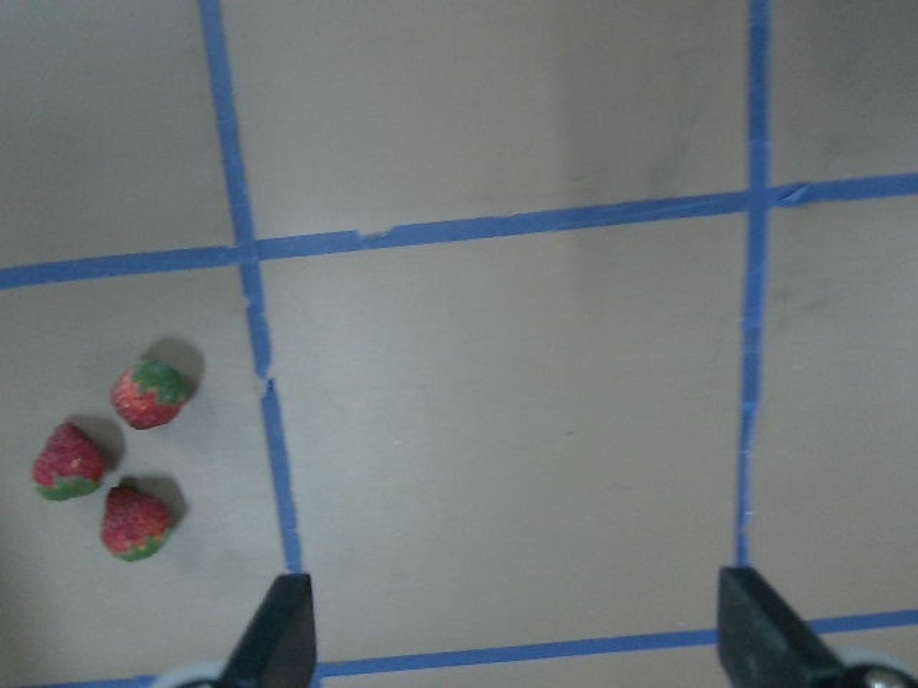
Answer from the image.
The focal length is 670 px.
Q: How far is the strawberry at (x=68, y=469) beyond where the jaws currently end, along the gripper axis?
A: 155 millimetres
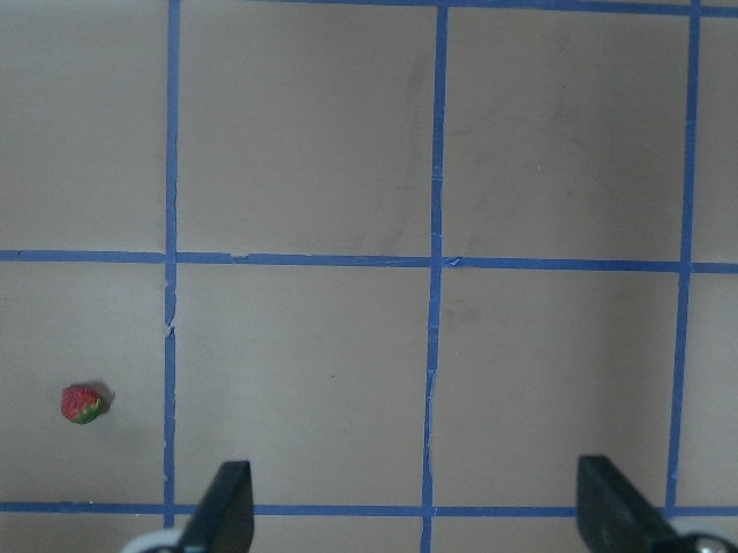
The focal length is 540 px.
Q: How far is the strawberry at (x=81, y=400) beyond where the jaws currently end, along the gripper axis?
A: 302 millimetres
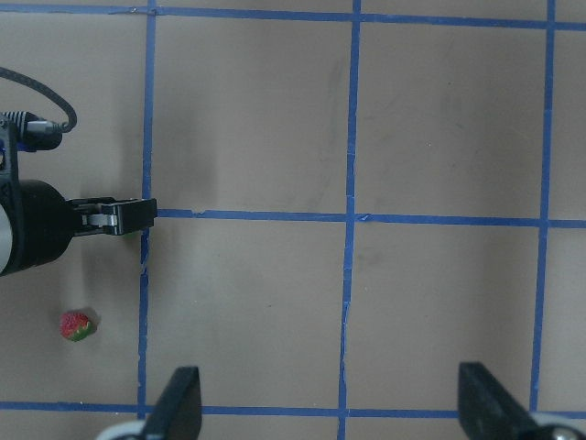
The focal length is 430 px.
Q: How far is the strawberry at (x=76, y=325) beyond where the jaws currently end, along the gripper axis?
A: 313 millimetres
